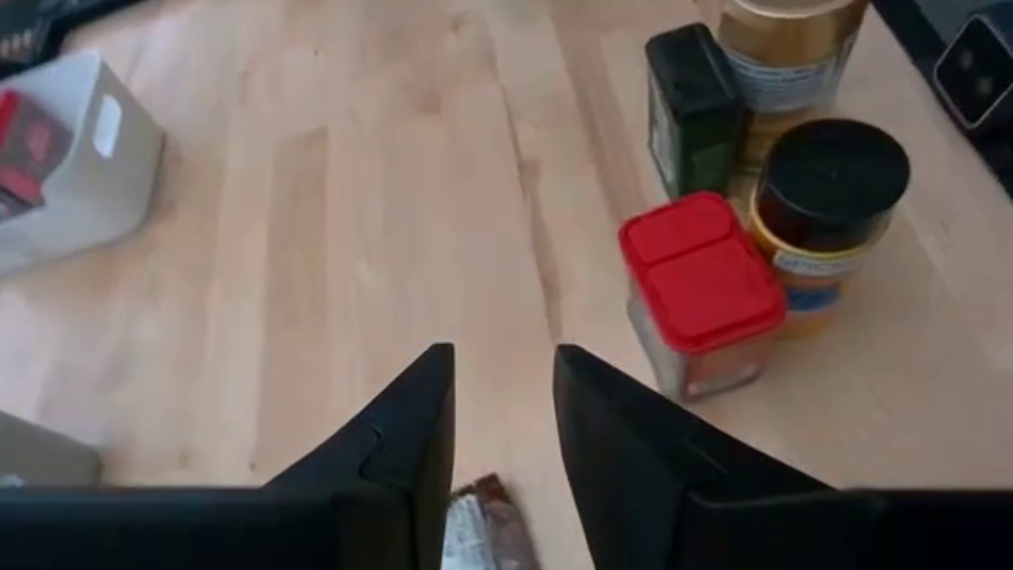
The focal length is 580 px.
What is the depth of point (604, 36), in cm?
41.0
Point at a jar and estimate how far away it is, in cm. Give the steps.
Position in the image: (837, 173)
Edges: (756, 193), (869, 250)
Span in the image = sqrt((869 - 756)**2 + (250 - 193)**2) = 127 px
Actual span ~ 4.3 cm
Distance = focal length * actual span / span in the image = 580 * 4.3 / 127 = 19.6 cm
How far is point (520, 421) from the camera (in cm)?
30.6
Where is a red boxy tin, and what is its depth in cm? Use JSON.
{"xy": [705, 296], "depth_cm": 22.2}
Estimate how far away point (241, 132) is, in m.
0.488
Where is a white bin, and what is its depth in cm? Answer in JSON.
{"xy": [97, 189], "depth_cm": 43.2}
